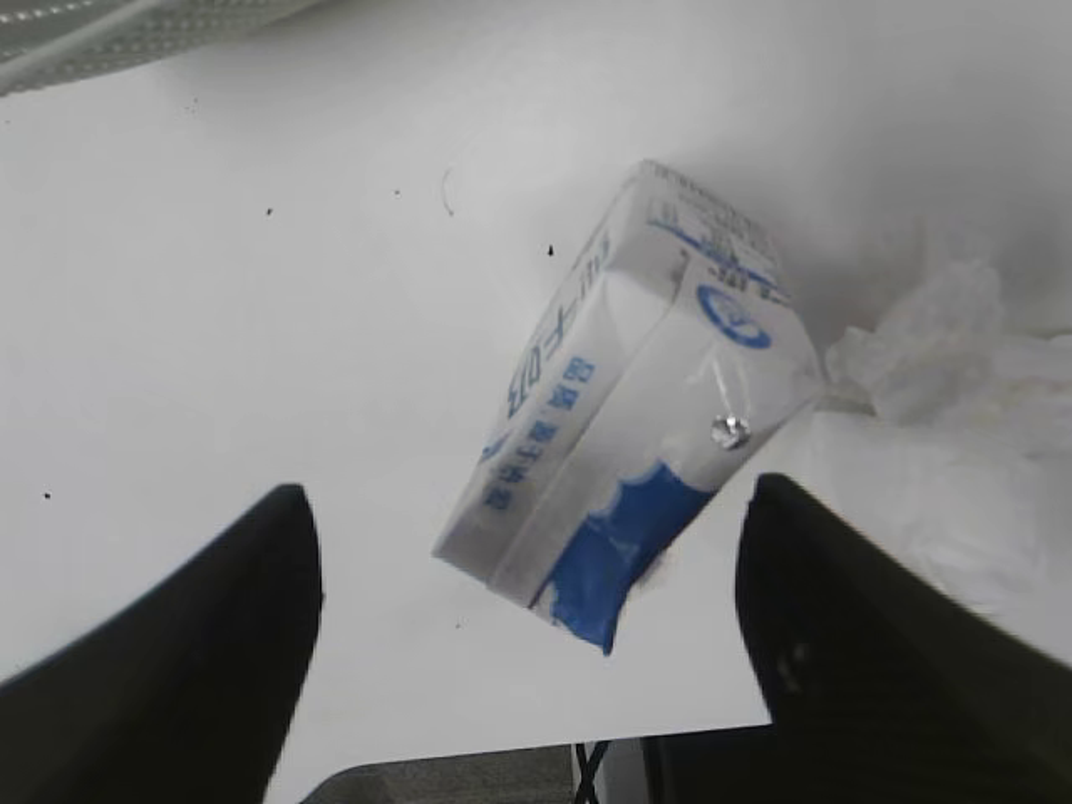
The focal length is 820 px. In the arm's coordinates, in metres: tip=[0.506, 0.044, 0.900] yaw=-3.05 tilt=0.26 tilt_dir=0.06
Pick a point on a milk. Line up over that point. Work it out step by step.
Milk: pixel (639, 402)
Spot straight below the gripper: (555, 484)
Error right in the image ≈ 0.013 m
Error up in the image ≈ 0.017 m
Image right, in the arm's axes = (cos(yaw), sin(yaw)) = (cos(-3.05), sin(-3.05)) = (-0.996, -0.091)
Image up, in the arm's axes = (-sin(yaw), cos(yaw)) = (0.091, -0.996)
Move = error right × image right + error up × image up = 0.013 × (-0.996, -0.091) + 0.017 × (0.091, -0.996) = (-0.011, -0.018) m
New position = tip + move = (0.506, 0.044) + (-0.011, -0.018) = (0.495, 0.026) m
Length of the move = √((-0.011)² + (-0.018)²) = 0.021 m
Lined up before moving (within 0.02 m)? 0.021 ≥ 0.02, so no
